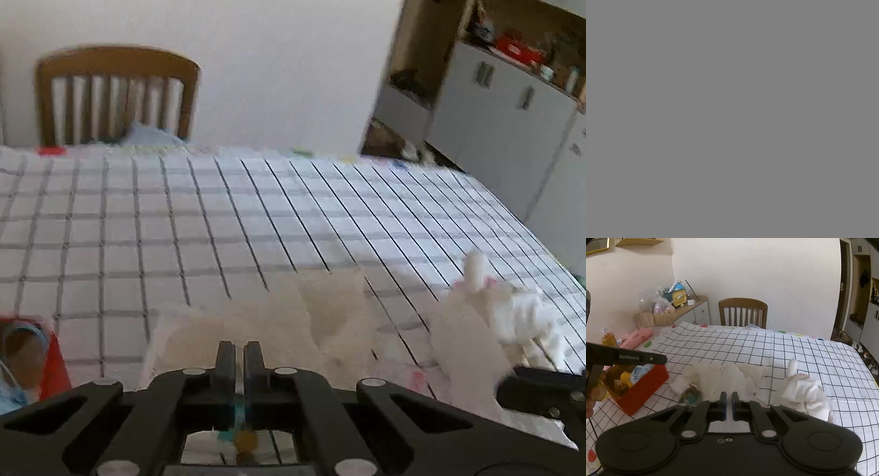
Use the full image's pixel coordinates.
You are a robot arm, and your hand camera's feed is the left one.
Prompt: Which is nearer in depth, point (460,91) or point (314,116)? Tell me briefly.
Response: Point (314,116) is nearer.

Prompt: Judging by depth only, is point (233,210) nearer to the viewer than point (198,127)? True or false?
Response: true

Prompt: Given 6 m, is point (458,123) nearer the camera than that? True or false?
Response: true

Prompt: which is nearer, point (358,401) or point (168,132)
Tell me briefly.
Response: Point (358,401) is the nearer one.

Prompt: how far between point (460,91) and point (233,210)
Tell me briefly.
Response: 2.53 m

